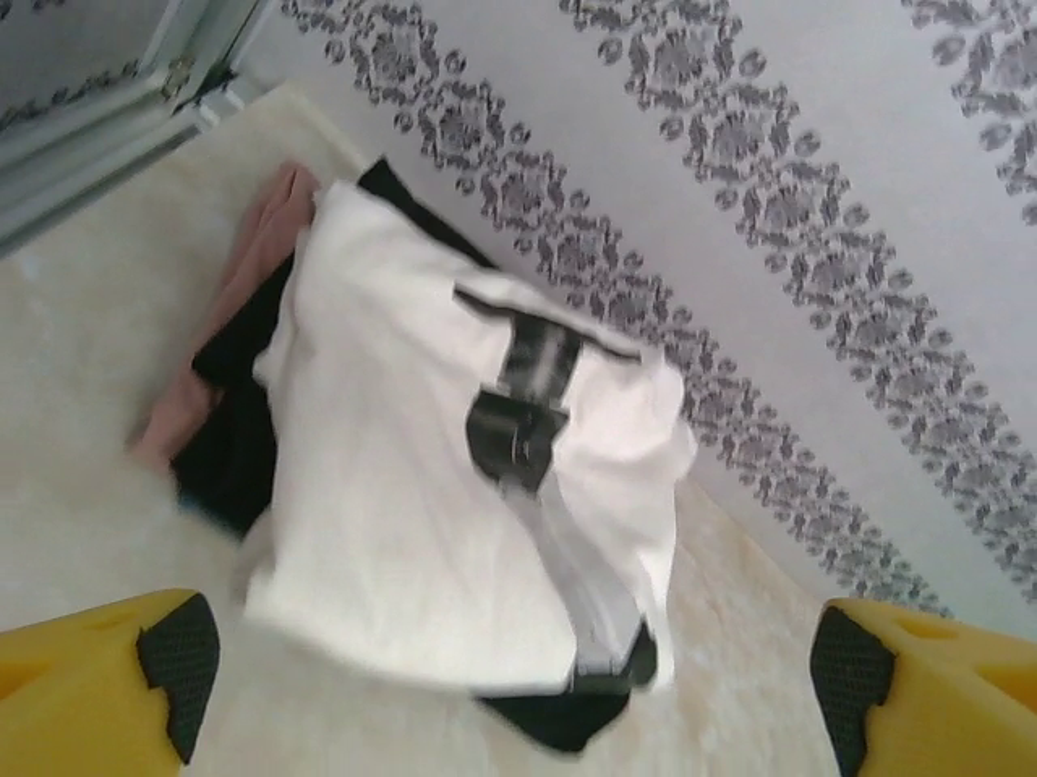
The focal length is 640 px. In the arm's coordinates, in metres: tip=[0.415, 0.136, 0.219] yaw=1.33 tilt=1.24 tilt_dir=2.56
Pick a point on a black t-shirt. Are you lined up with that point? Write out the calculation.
Black t-shirt: pixel (227, 444)
Going straight down, the gripper lands at: (80, 756)
Error right in the image ≈ 0.001 m
Error up in the image ≈ 0.105 m
Image right, in the arm's axes = (cos(yaw), sin(yaw)) = (cos(1.33), sin(1.33)) = (0.238, 0.971)
Image up, in the arm's axes = (-sin(yaw), cos(yaw)) = (-0.971, 0.238)
Move = error right × image right + error up × image up = 0.001 × (0.238, 0.971) + 0.105 × (-0.971, 0.238) = (-0.102, 0.026) m
Goal = tip + move = (0.415, 0.136) + (-0.102, 0.026) = (0.313, 0.162) m
Length of the move = √((-0.102)² + 0.026²) = 0.105 m
Lined up (within 0.02 m)? 0.105 ≥ 0.02, so no
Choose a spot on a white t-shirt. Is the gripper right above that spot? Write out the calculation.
White t-shirt: pixel (422, 501)
Going straight down, the gripper lands at: (80, 756)
Error right in the image ≈ 0.072 m
Error up in the image ≈ 0.094 m
Image right, in the arm's axes = (cos(yaw), sin(yaw)) = (cos(1.33), sin(1.33)) = (0.238, 0.971)
Image up, in the arm's axes = (-sin(yaw), cos(yaw)) = (-0.971, 0.238)
Move = error right × image right + error up × image up = 0.072 × (0.238, 0.971) + 0.094 × (-0.971, 0.238) = (-0.074, 0.092) m
Goal = tip + move = (0.415, 0.136) + (-0.074, 0.092) = (0.341, 0.228) m
Length of the move = √((-0.074)² + 0.092²) = 0.118 m
Lined up (within 0.02 m)? 0.118 ≥ 0.02, so no
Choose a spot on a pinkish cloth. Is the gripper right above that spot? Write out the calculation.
Pinkish cloth: pixel (250, 266)
Going straight down, the gripper lands at: (80, 756)
Error right in the image ≈ -0.010 m (measured parallel to the ground, though from here the point appears right of the landing spot)
Error up in the image ≈ 0.217 m
Image right, in the arm's axes = (cos(yaw), sin(yaw)) = (cos(1.33), sin(1.33)) = (0.238, 0.971)
Image up, in the arm's axes = (-sin(yaw), cos(yaw)) = (-0.971, 0.238)
Move = error right × image right + error up × image up = -0.010 × (0.238, 0.971) + 0.217 × (-0.971, 0.238) = (-0.213, 0.042) m
Goal = tip + move = (0.415, 0.136) + (-0.213, 0.042) = (0.202, 0.178) m
Length of the move = √((-0.213)² + 0.042²) = 0.217 m
Lined up (within 0.02 m)? 0.217 ≥ 0.02, so no
